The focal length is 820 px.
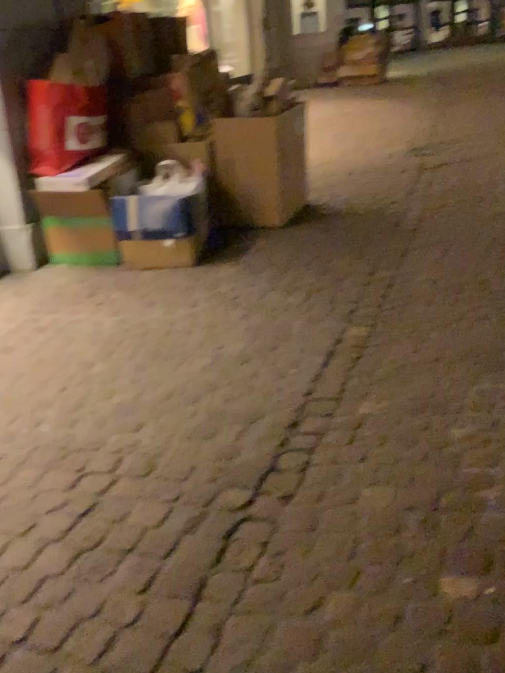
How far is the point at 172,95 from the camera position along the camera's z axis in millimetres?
4686

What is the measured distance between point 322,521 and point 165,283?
2.15 m

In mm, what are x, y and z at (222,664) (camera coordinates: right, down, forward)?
(-63, 692, 1725)

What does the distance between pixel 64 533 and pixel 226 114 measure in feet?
10.3

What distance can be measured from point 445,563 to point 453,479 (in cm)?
35

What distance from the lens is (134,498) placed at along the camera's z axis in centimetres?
233

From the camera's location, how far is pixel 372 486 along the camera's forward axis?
2.24 m

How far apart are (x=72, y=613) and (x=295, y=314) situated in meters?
1.88

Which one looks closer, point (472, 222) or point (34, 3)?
point (472, 222)

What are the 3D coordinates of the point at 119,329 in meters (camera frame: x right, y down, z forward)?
(-0.58, -0.03, 3.51)

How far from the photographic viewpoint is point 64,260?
173 inches

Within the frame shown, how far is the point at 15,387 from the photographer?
3062 mm

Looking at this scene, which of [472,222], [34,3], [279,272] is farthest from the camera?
[34,3]

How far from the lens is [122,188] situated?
4.35m

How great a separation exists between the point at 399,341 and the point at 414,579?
4.49ft

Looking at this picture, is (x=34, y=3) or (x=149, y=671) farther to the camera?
(x=34, y=3)

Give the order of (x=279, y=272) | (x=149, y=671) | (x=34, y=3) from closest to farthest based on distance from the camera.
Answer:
(x=149, y=671), (x=279, y=272), (x=34, y=3)

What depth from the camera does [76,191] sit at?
425 cm

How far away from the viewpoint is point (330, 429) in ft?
8.44

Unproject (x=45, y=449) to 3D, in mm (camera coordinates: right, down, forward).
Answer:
(-668, 363, 2624)

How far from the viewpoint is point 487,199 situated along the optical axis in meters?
4.63

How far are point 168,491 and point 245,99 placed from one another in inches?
122
